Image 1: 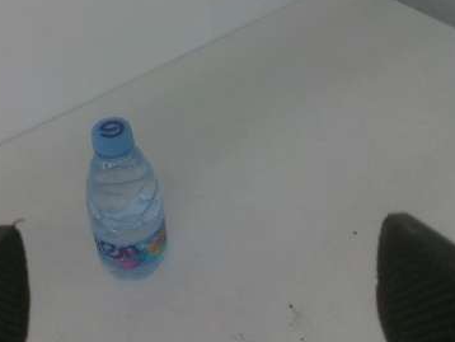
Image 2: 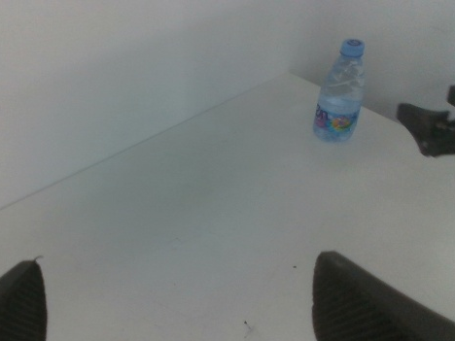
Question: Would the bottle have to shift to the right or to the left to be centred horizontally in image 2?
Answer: left

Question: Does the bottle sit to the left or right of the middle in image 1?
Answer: left

